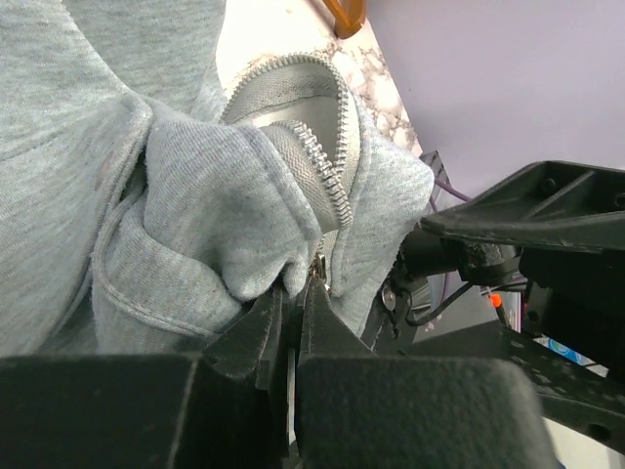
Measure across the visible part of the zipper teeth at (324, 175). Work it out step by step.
Actual span ~ 3.5 cm
Edge pixels: (287, 121), (353, 218)
Apparent span = sqrt((353 - 287)**2 + (218 - 121)**2) = 117 px
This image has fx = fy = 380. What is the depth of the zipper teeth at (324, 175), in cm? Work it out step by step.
Distance = focal length * actual span / apparent span = 380 * 3.5 / 117 = 11.4 cm
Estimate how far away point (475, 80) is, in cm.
63.4
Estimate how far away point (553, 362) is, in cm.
16.9
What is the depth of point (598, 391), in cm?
15.4
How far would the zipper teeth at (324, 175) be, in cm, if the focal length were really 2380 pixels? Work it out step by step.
Distance = focal length * actual span / apparent span = 2380 * 3.5 / 117 = 71.2 cm
